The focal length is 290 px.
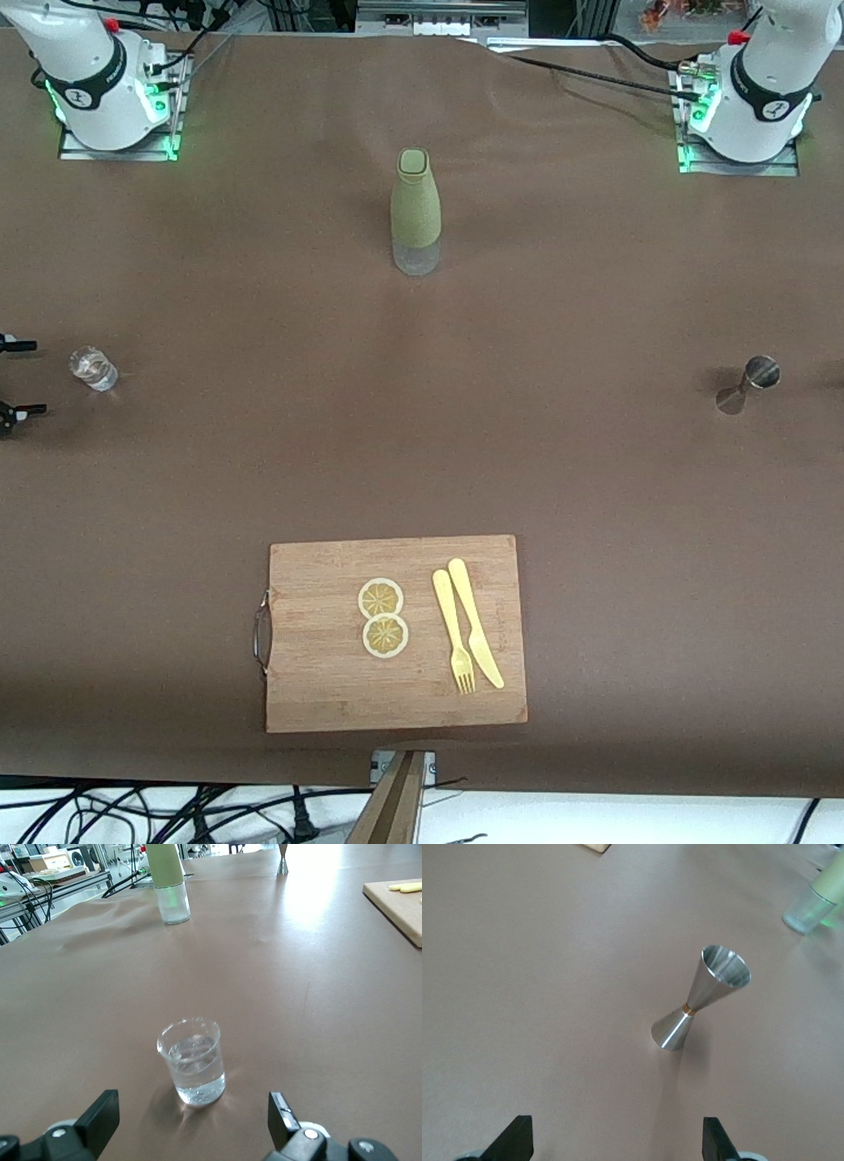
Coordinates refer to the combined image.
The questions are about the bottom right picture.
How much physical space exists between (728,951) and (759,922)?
1.335 feet

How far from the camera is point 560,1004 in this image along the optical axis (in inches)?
11.83

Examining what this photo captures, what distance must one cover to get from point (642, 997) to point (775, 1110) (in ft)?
0.646

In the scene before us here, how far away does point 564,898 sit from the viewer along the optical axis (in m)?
0.413

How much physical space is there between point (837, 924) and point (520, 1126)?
3.054ft

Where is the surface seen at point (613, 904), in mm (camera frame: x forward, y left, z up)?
(450, 29, 151)

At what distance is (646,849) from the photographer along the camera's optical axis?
2.048 ft

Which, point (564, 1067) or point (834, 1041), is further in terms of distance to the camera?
point (834, 1041)

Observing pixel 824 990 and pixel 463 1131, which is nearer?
pixel 463 1131

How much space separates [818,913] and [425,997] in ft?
2.298

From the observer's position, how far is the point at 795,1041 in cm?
40.2

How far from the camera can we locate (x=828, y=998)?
51.3 centimetres

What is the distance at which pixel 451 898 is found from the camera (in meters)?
0.337

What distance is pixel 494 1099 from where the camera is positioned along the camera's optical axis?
223mm

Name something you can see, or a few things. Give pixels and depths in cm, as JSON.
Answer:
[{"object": "jigger", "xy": [697, 1002], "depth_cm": 27.2}]

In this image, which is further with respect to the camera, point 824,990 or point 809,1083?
point 824,990

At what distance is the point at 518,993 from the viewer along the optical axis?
291 millimetres

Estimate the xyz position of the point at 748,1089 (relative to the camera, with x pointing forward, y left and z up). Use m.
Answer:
(0.320, -0.131, -0.098)
